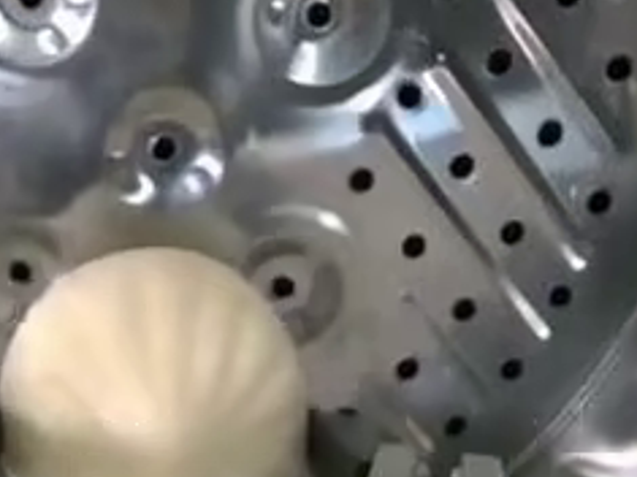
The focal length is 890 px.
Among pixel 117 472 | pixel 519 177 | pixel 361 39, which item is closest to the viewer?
pixel 117 472

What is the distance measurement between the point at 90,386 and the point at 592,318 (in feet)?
0.467

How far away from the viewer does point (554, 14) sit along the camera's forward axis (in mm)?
245

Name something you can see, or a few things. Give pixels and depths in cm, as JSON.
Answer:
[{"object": "perforated tray", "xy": [399, 123], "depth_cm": 24.3}]

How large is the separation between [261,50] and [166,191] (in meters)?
0.044

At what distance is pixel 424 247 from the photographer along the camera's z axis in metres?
0.258

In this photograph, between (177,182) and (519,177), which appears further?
(519,177)

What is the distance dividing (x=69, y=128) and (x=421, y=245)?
0.102 m

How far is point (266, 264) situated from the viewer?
0.809 feet

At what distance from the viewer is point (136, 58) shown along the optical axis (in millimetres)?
222

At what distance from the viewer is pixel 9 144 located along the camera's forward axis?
0.726ft

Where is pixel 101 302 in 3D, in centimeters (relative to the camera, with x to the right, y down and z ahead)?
(-5.5, 1.6, 22.2)

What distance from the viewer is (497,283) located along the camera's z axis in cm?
26.4

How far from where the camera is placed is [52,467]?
0.211m

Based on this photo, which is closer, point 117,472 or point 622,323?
point 117,472

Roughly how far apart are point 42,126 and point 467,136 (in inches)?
4.42

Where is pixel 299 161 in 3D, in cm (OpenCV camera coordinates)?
(-0.6, -2.0, 24.0)

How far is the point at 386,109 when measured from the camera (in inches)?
9.49
